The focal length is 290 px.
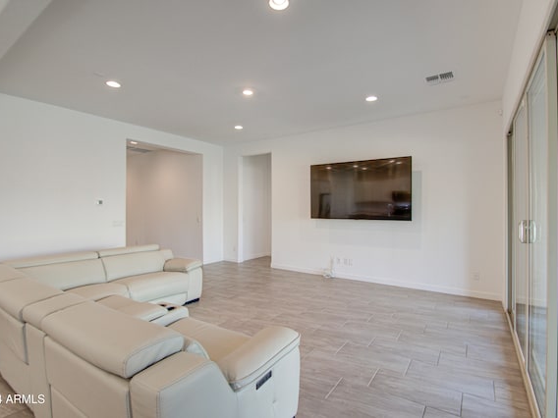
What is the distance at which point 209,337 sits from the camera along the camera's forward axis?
6.48ft

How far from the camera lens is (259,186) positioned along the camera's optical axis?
7673 mm

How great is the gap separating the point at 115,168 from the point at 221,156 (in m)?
2.60

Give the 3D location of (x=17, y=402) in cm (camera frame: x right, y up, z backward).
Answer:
(-179, -133, -207)

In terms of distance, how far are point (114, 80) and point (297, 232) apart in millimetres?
3949

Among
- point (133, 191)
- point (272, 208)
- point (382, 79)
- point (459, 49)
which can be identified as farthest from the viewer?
point (133, 191)

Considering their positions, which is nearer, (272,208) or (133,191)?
(272,208)

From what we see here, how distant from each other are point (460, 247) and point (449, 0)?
3.36 m

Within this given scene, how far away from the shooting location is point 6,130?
4.00 meters

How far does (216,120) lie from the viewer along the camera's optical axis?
16.4 ft

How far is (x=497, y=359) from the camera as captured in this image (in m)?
2.49

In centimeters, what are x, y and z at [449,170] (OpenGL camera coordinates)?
(257, 58, -431)

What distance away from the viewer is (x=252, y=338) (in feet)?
5.38

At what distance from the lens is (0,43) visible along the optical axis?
2463 mm

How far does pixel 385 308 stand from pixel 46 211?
4920mm

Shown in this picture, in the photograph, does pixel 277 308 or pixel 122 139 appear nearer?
pixel 277 308

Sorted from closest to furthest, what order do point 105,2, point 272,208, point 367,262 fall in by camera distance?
point 105,2 → point 367,262 → point 272,208

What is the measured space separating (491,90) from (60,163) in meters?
6.03

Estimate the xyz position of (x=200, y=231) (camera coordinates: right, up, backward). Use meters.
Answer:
(-1.78, -0.51, -6.78)

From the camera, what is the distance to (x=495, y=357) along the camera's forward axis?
8.27 feet

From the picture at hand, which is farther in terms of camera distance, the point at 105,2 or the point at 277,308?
the point at 277,308

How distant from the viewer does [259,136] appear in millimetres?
6262

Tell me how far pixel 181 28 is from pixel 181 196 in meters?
5.09
